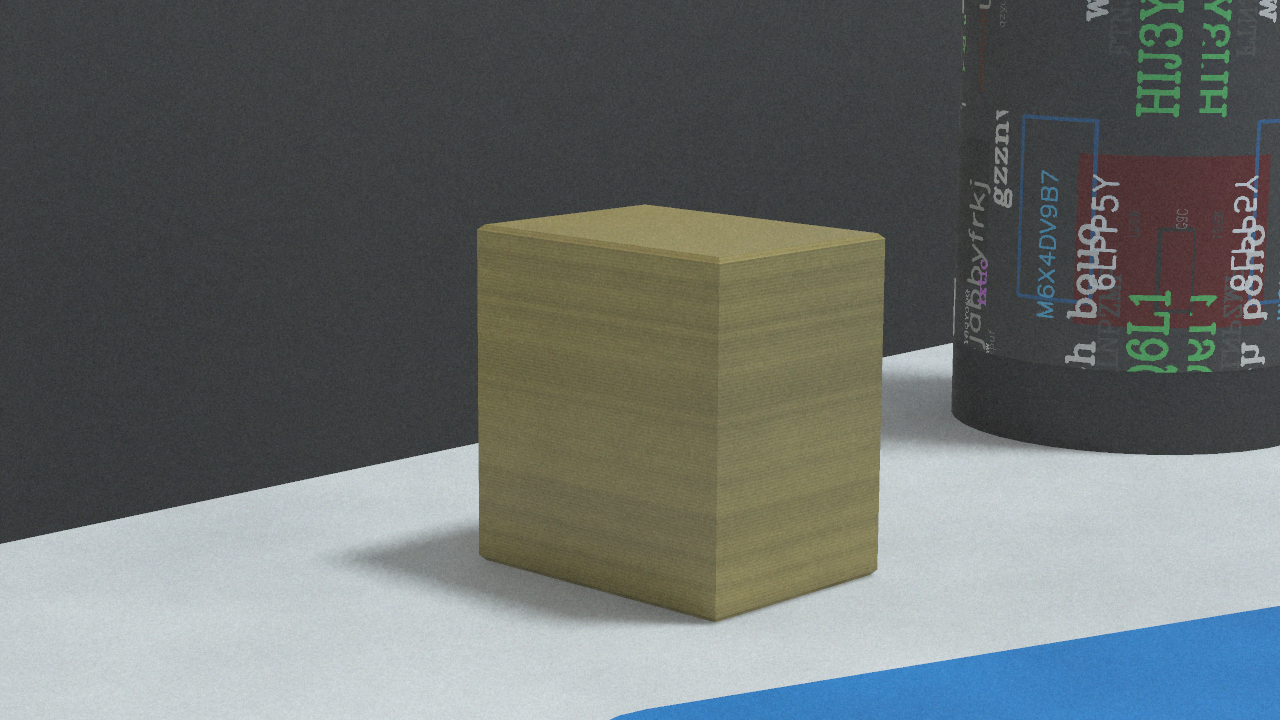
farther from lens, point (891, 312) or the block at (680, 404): point (891, 312)
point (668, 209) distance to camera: 38.0 cm
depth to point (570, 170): 70.0 cm
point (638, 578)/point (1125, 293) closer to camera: point (638, 578)
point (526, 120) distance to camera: 68.5 cm
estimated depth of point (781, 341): 34.1 cm
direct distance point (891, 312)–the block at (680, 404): 48.6 cm
